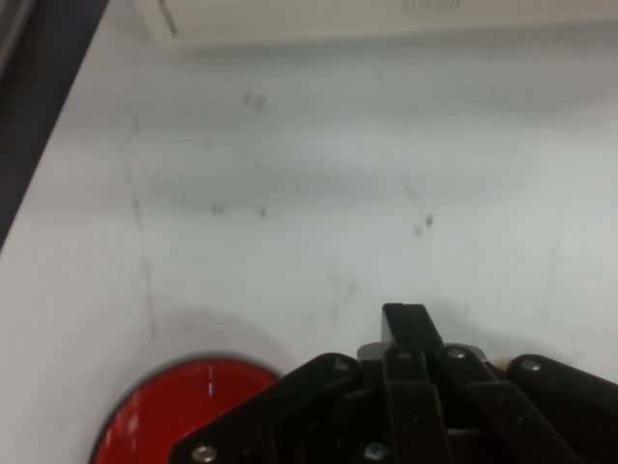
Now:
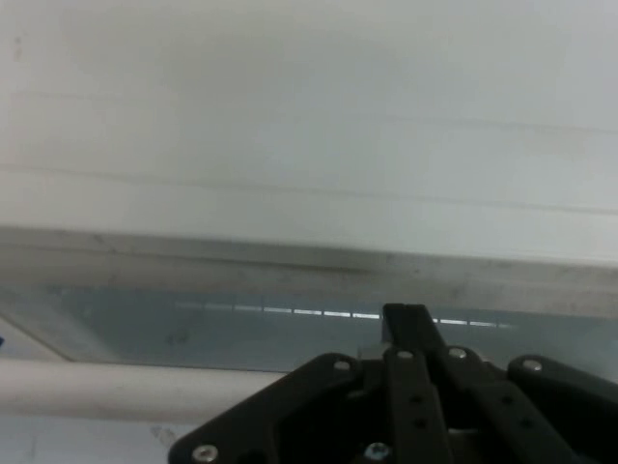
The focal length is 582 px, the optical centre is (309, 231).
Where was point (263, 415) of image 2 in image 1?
on the gripper
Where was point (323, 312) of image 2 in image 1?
out of view
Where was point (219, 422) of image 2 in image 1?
on the gripper
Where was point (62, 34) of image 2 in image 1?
out of view
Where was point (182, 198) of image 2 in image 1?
out of view
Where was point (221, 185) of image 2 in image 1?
out of view
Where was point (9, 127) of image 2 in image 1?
out of view
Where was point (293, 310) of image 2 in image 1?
out of view
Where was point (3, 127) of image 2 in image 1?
out of view
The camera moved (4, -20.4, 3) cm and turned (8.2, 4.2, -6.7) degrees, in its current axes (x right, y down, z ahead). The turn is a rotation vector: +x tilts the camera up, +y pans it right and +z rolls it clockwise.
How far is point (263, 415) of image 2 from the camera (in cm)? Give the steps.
Same point in image 1: it moves with the camera, so can't triangulate
Estimated depth ≈ 11.5 cm
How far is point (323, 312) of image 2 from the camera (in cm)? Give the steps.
Same point in image 1: out of view, so can't triangulate
Estimated depth ≈ 49.2 cm
